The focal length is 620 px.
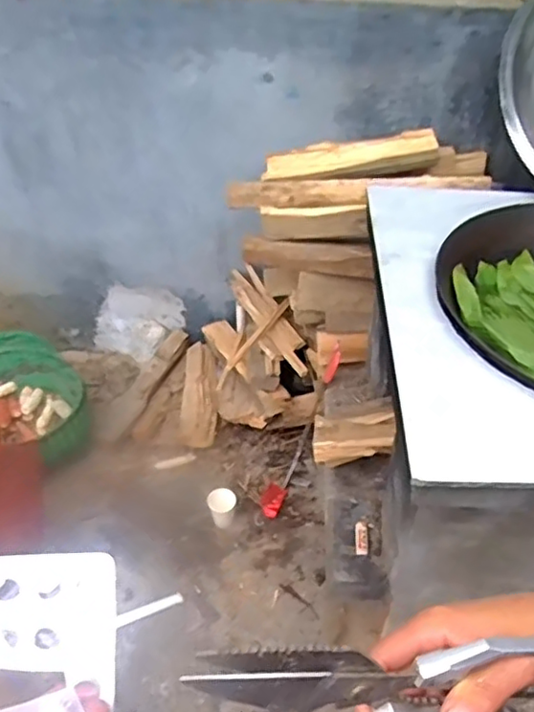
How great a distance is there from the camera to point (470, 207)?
1317mm

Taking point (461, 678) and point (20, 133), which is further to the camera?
point (20, 133)

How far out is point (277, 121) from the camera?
63.13 inches

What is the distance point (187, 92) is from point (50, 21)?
29.4cm

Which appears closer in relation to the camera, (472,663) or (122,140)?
(472,663)

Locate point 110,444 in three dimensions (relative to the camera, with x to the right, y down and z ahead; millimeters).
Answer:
(-435, 272, 1787)

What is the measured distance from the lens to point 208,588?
143.2 cm

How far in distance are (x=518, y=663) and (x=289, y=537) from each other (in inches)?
50.82

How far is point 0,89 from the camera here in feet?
5.312

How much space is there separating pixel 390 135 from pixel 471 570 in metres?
1.069

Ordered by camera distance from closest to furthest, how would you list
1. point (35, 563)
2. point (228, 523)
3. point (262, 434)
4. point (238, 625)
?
point (35, 563) → point (238, 625) → point (228, 523) → point (262, 434)

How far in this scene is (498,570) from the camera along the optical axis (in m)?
0.987

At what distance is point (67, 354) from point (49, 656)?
1.827m

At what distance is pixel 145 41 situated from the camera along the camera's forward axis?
1515 mm

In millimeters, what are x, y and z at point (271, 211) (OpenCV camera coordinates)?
(19, -297, 1498)

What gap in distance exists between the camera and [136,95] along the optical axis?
1.597 meters

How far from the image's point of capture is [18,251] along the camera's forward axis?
185.3cm

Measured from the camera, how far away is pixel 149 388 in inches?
72.81

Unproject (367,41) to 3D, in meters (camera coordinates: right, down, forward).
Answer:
(0.238, -0.670, 1.554)

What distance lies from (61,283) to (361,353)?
2.973 feet

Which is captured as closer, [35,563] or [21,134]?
[35,563]

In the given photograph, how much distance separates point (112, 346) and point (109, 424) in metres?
0.336

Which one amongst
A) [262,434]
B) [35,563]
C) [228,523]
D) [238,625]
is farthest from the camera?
[262,434]
